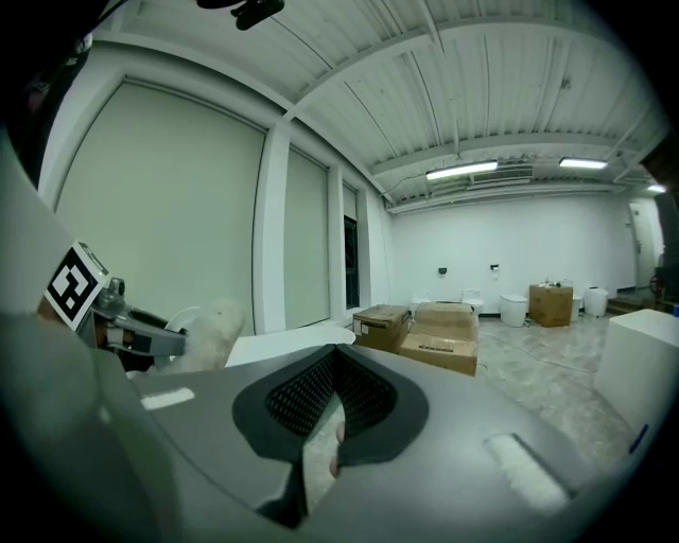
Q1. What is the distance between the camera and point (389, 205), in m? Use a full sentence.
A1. Point (389, 205) sits 3.462 m from the camera.

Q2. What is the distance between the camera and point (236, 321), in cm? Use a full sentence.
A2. Measured from the camera, point (236, 321) is 17.9 cm away.

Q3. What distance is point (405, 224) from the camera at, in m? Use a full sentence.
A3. The camera sees point (405, 224) at a depth of 3.539 m.

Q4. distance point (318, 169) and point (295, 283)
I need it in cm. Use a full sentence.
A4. As the crow flies, point (318, 169) to point (295, 283) is 156.5 cm.

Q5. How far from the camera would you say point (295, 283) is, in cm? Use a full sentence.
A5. The range from the camera to point (295, 283) is 162.8 cm.

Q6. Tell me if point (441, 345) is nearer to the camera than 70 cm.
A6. nope

